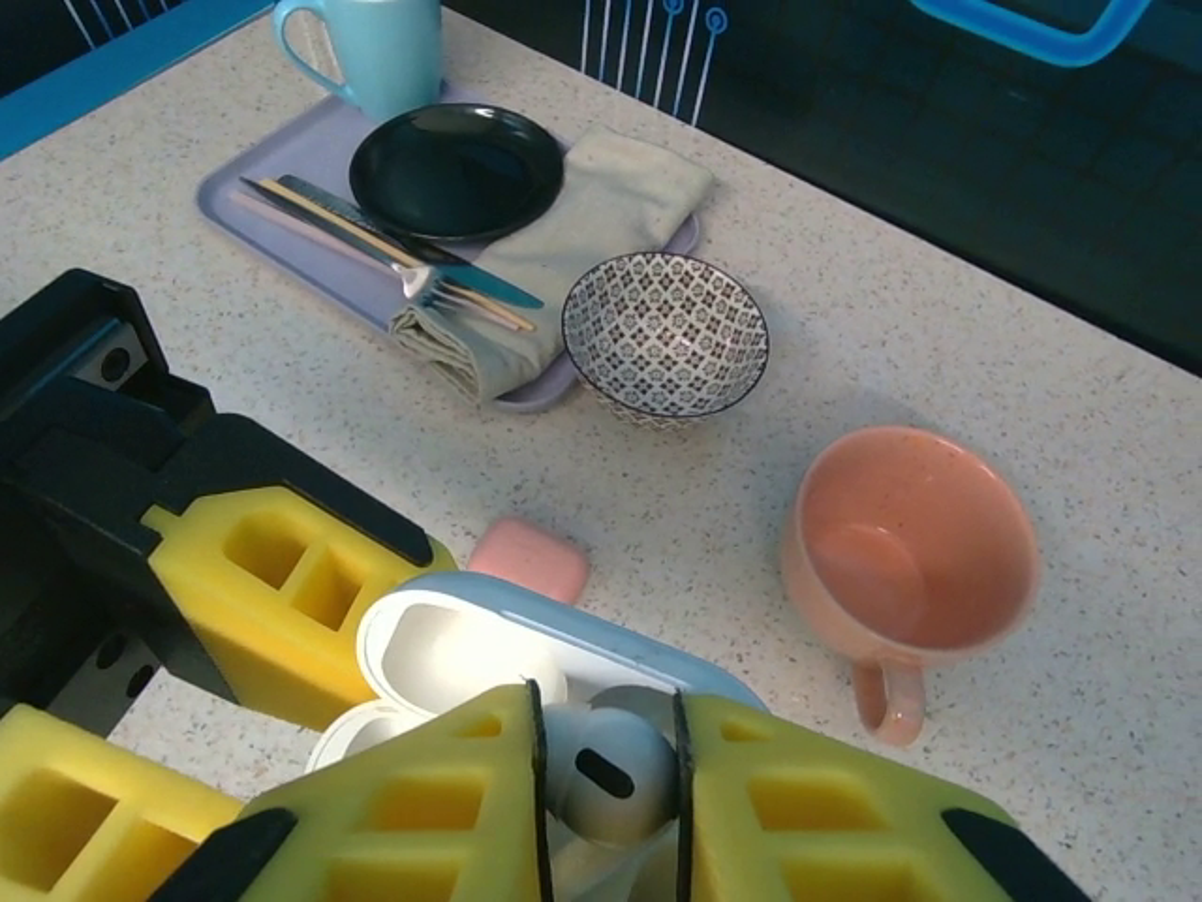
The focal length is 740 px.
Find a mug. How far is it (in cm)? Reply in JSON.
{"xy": [911, 566], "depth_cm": 40.8}
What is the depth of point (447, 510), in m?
0.415
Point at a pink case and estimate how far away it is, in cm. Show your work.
Pixel: (528, 557)
Opposite edges: (481, 538), (588, 574)
Span in pixels = sqrt((588 - 481)^2 + (574 - 538)^2) = 113 px
Actual span ≈ 5.9 cm
Depth = focal length * actual span / span in pixels = 740 * 5.9 / 113 = 38.6 cm
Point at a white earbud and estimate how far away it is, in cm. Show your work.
Pixel: (611, 775)
Opposite edges: (610, 709), (610, 844)
Span in pixels = 844 - 709 = 135 px
Actual span ≈ 1.4 cm
Depth = focal length * actual span / span in pixels = 740 * 1.4 / 135 = 7.7 cm
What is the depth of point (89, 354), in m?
0.117
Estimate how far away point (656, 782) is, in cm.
8.2
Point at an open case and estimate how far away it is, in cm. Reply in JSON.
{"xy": [461, 649], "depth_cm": 9.6}
